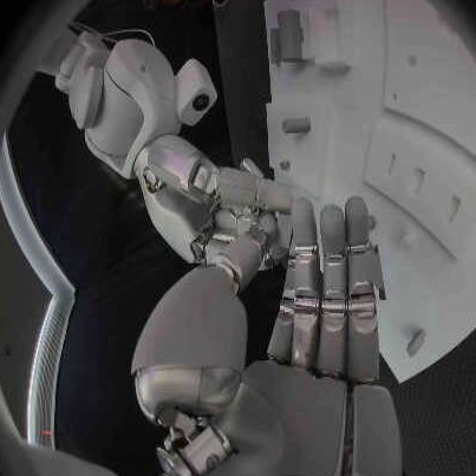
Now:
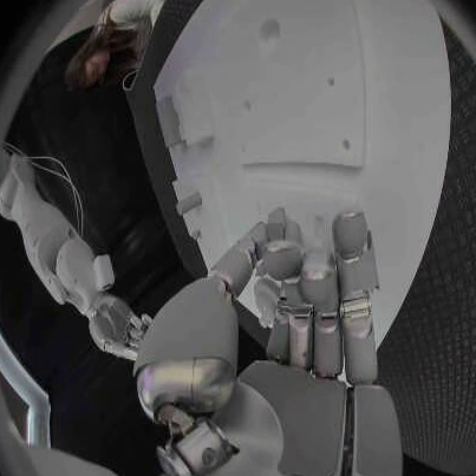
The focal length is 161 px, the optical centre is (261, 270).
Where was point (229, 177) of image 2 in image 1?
[358, 115]
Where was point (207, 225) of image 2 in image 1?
[305, 157]
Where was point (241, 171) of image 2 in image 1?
[378, 115]
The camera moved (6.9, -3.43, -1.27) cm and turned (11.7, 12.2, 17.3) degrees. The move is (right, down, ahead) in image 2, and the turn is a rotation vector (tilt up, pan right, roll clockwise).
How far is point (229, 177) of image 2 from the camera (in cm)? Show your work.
Same point in image 1: (358, 115)
Lens distortion: too large to triangulate
Depth: about 17.2 cm
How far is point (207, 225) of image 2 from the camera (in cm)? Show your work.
Same point in image 1: (305, 157)
Lens distortion: too large to triangulate
Depth: about 25.2 cm
